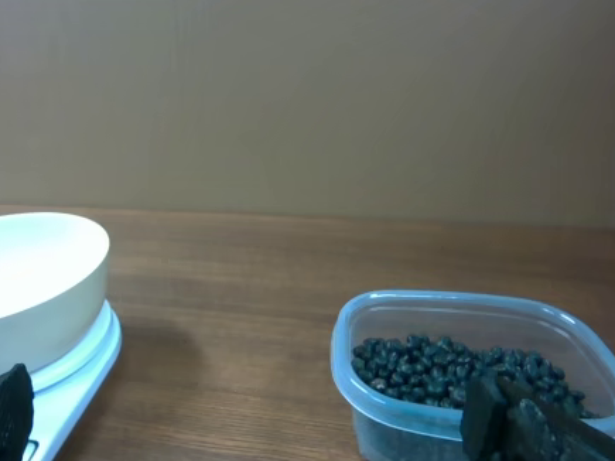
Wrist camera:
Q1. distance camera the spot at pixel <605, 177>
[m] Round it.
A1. 0.59

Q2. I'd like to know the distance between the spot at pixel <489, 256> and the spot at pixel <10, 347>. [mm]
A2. 482

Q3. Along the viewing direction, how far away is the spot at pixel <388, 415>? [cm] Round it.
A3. 25

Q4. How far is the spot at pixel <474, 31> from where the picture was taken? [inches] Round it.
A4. 21

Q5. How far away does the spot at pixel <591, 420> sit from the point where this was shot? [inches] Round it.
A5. 10

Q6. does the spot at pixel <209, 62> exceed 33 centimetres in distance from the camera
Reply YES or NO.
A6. YES

